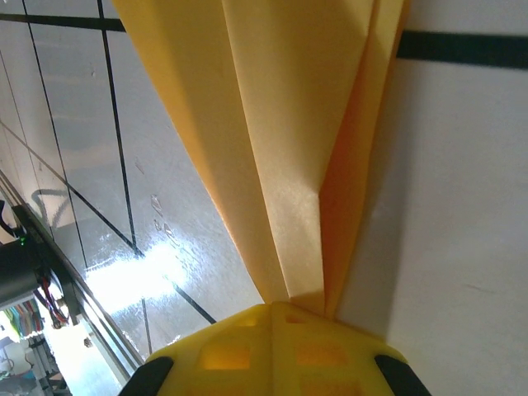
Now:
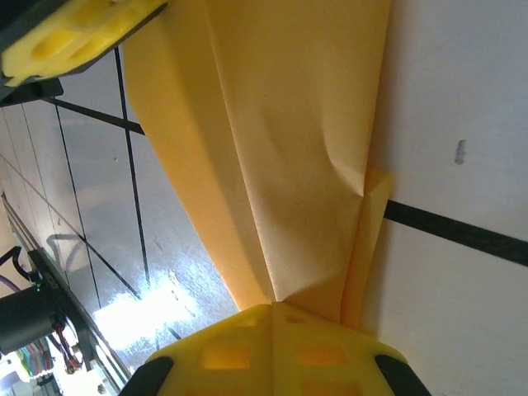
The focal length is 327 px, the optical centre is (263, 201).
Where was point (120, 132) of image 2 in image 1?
[96, 36]
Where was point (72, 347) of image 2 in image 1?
[57, 301]
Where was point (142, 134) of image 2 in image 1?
[121, 30]
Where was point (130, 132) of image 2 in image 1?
[107, 32]
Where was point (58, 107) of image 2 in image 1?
[31, 25]
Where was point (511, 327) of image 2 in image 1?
out of view
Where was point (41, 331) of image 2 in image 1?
[26, 285]
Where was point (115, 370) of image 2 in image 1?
[101, 322]
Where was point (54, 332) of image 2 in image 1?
[39, 287]
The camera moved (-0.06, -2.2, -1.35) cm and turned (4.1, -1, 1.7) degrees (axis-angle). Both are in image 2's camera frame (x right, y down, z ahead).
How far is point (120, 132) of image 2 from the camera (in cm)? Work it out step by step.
Match in image 1: (96, 36)
Lens distortion: small
Corrected for the turn = (96, 36) rotated by (-4.1, 1, -1.7) degrees = (104, 70)
Shift in y = 70 − 132 = -62 px
Pixels from centre = 70 − 201 = -131 px
Depth = (focal length × move down − pixels from centre × move ahead) / shift = (327 × (-2.2) − (-131) × (-1.35)) / (-62) = (-719.4 − 176.85) / (-62) = -896.25 / (-62) = 14.5 cm
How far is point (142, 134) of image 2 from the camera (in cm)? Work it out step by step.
Match in image 1: (121, 30)
Lens distortion: small
Corrected for the turn = (121, 30) rotated by (-4.1, 1, -1.7) degrees = (128, 64)
Shift in y = 64 − 134 = -70 px
Pixels from centre = 64 − 201 = -137 px
Depth = (focal length × move down − pixels from centre × move ahead) / shift = (327 × (-2.2) − (-137) × (-1.35)) / (-70) = (-719.4 − 184.95) / (-70) = -904.35 / (-70) = 12.9 cm
